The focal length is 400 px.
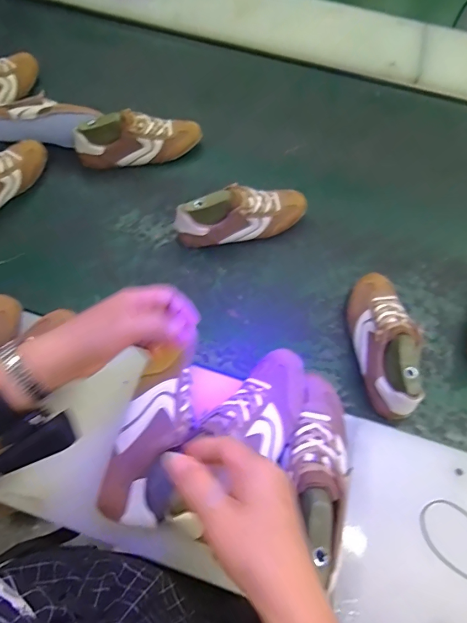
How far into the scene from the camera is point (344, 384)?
64.2 centimetres

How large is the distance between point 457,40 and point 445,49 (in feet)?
0.197

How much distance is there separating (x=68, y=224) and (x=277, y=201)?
395 mm

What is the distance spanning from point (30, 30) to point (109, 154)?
0.597m

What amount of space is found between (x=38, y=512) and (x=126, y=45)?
1122mm

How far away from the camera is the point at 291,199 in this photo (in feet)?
2.487

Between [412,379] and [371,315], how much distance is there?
0.131 meters

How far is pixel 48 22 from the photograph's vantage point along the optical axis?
1.061m

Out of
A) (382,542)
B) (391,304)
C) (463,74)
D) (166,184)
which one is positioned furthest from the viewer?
(463,74)

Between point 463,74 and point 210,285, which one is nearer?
point 210,285

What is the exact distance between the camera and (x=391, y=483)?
531 mm

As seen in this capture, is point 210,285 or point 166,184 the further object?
point 166,184

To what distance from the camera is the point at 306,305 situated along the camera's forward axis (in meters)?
0.708

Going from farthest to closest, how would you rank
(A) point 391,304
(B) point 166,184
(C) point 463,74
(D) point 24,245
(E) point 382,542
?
1. (C) point 463,74
2. (B) point 166,184
3. (D) point 24,245
4. (A) point 391,304
5. (E) point 382,542

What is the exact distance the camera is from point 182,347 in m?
0.514

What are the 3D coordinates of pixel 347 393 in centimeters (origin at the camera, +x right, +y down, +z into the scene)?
(18.0, 13.0, 63.2)

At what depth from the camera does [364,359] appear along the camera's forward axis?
0.634 metres

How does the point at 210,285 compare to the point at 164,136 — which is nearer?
the point at 210,285

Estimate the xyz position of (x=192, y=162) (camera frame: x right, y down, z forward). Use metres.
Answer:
(-0.086, -0.315, 0.847)

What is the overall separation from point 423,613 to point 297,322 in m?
0.416

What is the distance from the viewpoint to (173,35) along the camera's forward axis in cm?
104.5

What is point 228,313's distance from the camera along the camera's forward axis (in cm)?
68.5

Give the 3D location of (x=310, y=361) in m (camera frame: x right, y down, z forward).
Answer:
(0.125, 0.081, 0.648)
